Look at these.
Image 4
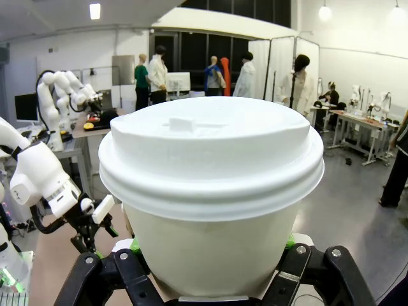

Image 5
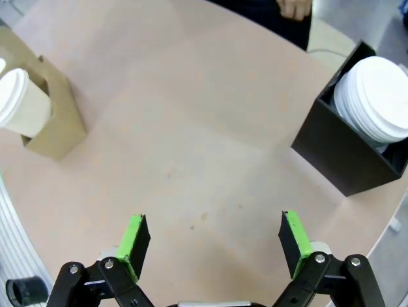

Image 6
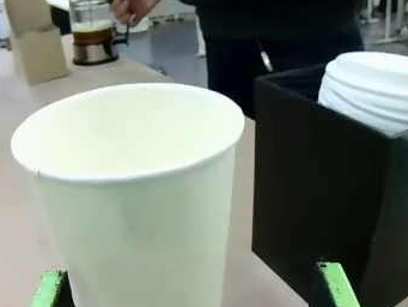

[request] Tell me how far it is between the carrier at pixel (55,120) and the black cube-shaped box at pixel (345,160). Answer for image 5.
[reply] roughly 0.39 m
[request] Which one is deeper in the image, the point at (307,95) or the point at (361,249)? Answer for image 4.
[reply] the point at (307,95)
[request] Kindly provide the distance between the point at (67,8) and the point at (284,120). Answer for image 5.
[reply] roughly 0.69 m
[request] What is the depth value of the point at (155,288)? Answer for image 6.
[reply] roughly 0.15 m
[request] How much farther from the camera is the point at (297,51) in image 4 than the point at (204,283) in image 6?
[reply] 3.99 m
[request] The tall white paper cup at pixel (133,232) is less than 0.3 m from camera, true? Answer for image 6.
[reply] yes
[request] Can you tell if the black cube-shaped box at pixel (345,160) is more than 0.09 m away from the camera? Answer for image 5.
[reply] yes
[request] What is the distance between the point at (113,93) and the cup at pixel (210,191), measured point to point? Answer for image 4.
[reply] roughly 6.39 m
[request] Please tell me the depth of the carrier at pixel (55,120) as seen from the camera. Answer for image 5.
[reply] roughly 0.31 m
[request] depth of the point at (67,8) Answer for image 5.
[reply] roughly 0.54 m
